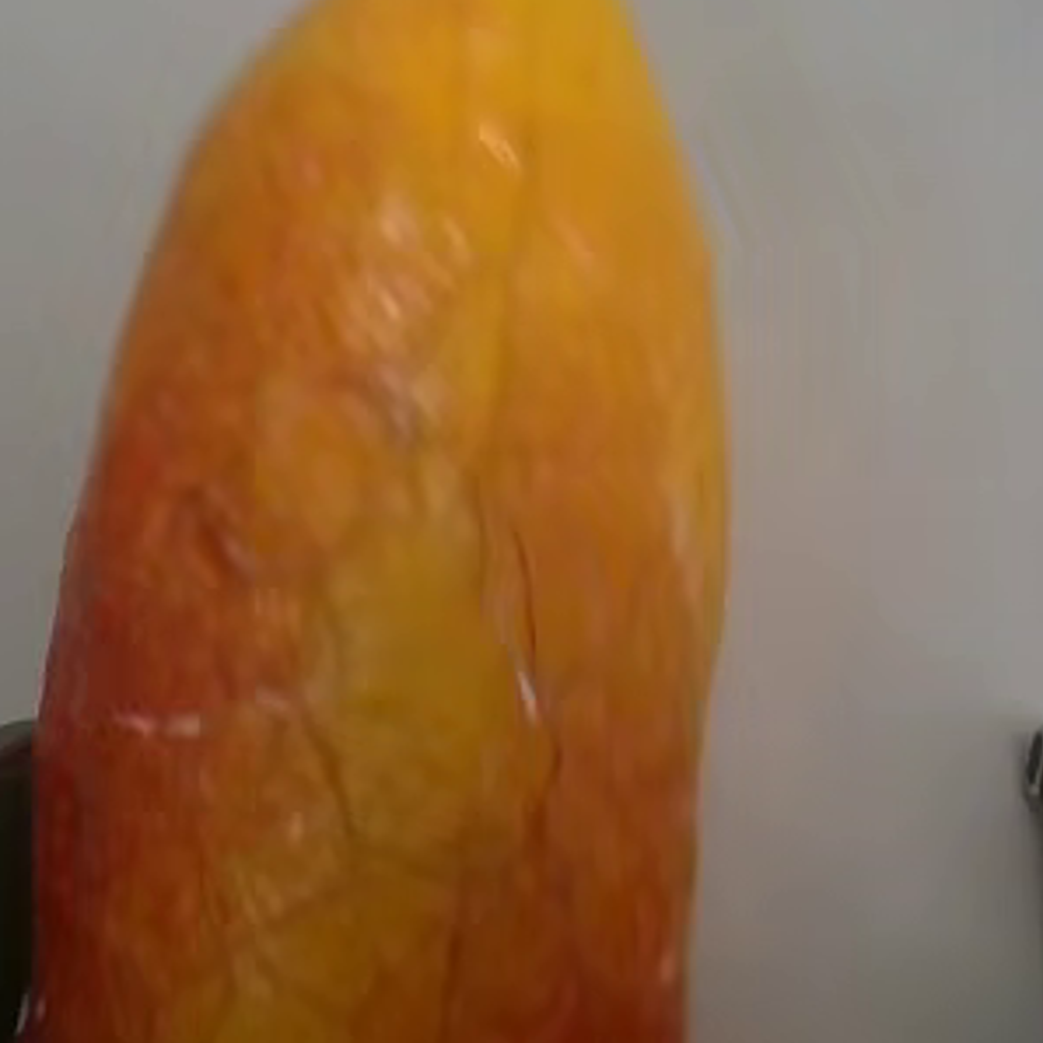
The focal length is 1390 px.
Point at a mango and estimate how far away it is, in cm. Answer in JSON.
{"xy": [372, 754], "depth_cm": 6.7}
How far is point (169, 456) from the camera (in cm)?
7.2
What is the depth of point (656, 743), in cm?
7.5
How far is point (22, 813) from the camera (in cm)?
8.1
